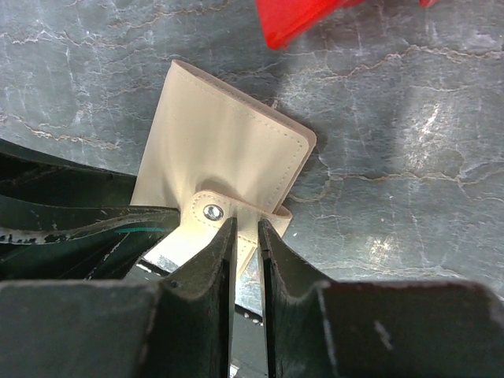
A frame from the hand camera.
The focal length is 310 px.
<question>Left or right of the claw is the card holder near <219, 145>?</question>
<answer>Left</answer>
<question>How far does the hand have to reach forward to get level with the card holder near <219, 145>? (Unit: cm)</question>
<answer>Approx. 2.5 cm</answer>
